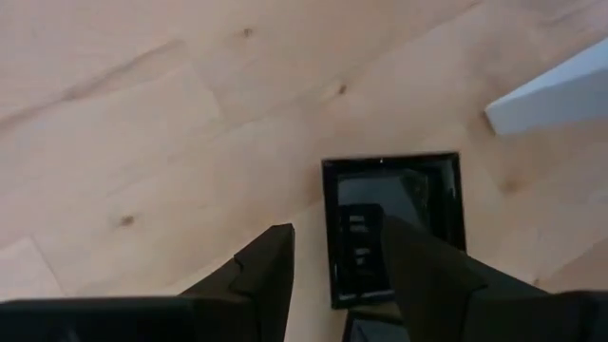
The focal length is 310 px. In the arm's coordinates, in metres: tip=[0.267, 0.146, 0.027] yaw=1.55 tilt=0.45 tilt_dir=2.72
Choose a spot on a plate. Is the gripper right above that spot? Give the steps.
Plate: at (418, 205)
Going straight down, the gripper lands at: (315, 220)
Gap right in the image ≈ 0.047 m
Gap up in the image ≈ 0.006 m
Image right, in the arm's axes = (cos(yaw), sin(yaw)) = (cos(1.55), sin(1.55)) = (0.021, 1.000)
Image up, in the arm's axes = (-sin(yaw), cos(yaw)) = (-1.000, 0.021)
Move = gap right × image right + gap up × image up = 0.047 × (0.021, 1.000) + 0.006 × (-1.000, 0.021) = (-0.005, 0.047) m
Target = tip + move = (0.267, 0.146) + (-0.005, 0.047) = (0.262, 0.193) m
Length of the move = √((-0.005)² + 0.047²) = 0.047 m
Lined up (within 0.02 m)? 0.047 ≥ 0.02, so no
